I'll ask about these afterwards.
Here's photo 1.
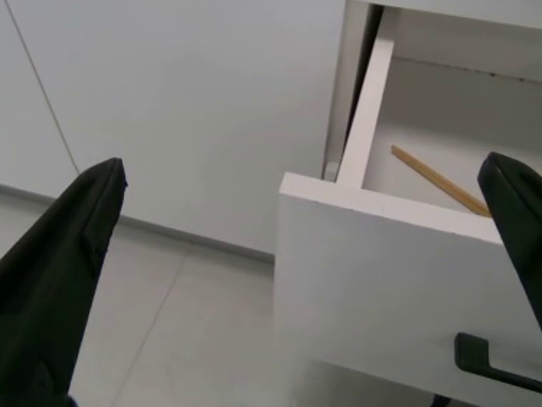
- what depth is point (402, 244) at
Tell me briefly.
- Depth: 11.0 inches.
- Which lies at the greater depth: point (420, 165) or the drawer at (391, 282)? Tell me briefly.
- The farther one is point (420, 165).
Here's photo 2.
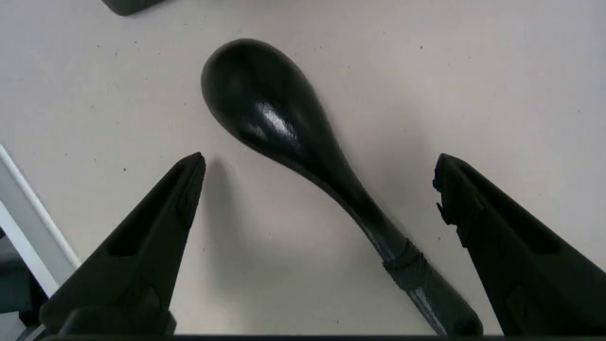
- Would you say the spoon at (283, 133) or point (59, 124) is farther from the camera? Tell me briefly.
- Point (59, 124) is more distant.
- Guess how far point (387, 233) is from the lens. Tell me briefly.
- Somewhere near 4.7 inches.
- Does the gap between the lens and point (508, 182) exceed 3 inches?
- yes
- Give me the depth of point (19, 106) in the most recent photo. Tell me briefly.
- It's about 5.3 inches away.
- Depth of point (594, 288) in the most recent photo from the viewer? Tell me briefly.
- 2.5 inches.
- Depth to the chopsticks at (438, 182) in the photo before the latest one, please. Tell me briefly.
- Roughly 19.8 inches from the viewpoint.
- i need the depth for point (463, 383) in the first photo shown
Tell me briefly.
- I'd say 15.1 inches.
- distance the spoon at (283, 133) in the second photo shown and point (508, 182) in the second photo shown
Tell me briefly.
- Best guess: 4.6 inches.
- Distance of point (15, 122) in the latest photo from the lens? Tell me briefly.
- Looks like 5.3 inches.
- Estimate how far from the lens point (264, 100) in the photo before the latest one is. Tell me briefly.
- 20.4 inches.
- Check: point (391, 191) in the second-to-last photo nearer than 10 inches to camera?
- no
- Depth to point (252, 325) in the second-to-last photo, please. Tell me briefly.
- Depth: 30.4 inches.
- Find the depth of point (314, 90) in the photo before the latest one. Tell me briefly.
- 19.4 inches from the camera.
